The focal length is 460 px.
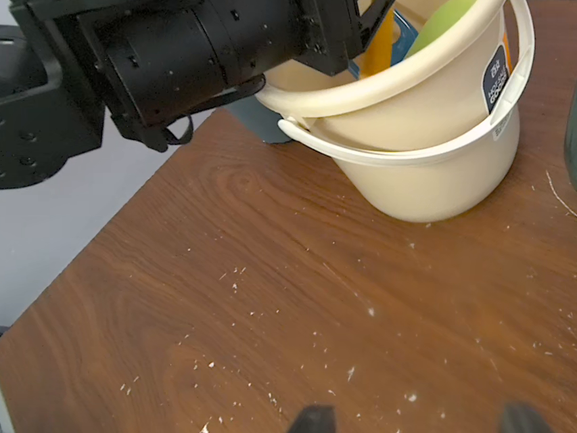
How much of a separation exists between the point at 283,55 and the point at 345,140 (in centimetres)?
7.1

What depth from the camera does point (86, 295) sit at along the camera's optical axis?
0.654 metres

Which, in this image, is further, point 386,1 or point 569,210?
point 569,210

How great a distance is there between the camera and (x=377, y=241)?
0.444m

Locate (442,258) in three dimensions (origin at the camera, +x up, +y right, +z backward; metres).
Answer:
(-0.036, 0.140, -0.394)

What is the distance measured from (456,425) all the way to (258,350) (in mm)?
197

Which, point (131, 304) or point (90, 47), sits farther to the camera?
point (131, 304)

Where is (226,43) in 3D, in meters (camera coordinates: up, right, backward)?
(0.093, -0.033, -0.267)

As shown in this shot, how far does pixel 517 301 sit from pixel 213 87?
0.266m

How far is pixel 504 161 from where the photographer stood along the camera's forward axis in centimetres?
37.3

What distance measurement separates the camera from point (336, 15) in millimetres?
272

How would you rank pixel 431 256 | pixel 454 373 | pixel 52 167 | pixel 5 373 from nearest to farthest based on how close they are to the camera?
pixel 52 167 < pixel 454 373 < pixel 431 256 < pixel 5 373

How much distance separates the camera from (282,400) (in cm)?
40.8

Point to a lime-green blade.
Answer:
(442, 21)

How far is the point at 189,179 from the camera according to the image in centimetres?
69.6

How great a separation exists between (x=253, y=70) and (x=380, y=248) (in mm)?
221

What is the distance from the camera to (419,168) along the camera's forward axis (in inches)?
13.15

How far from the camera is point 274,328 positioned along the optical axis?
1.497 ft
